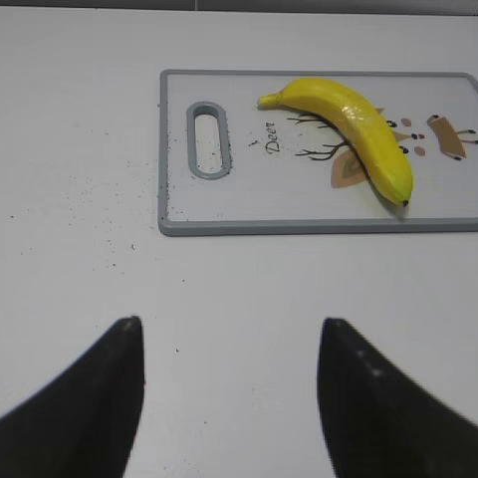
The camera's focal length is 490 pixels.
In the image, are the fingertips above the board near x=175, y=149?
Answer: No.
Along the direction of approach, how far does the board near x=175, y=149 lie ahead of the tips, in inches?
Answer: About 14.4 inches.
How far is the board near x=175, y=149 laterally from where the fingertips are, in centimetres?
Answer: Estimate: 4.9 centimetres to the left.
